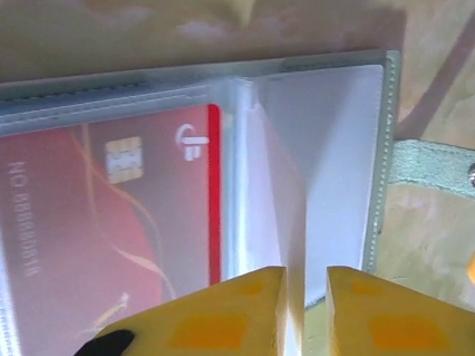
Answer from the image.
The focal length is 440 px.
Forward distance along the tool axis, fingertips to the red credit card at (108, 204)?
roughly 13 mm
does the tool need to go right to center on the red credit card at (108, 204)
no
